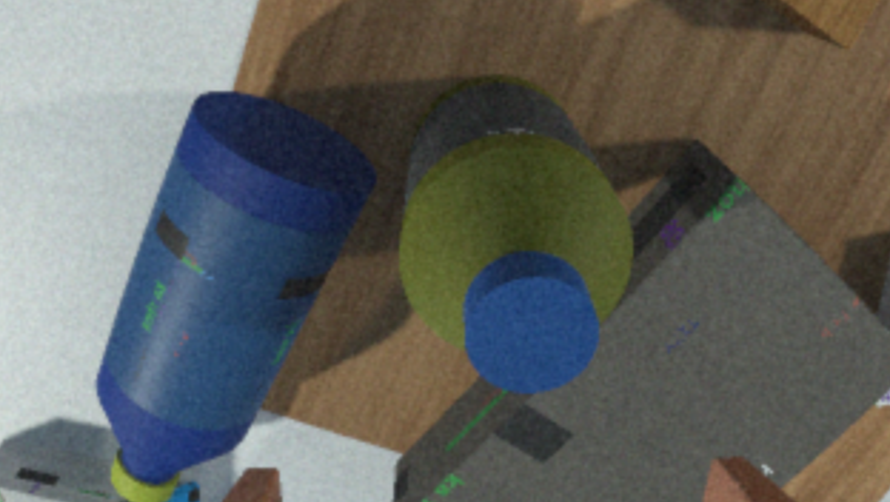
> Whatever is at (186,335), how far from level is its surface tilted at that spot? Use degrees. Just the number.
4
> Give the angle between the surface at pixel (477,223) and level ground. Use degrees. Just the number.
54
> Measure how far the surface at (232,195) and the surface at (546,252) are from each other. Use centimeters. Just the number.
9.8
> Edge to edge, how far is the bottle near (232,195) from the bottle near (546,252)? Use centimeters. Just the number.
1.0
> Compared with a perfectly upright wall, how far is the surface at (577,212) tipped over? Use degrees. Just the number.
36
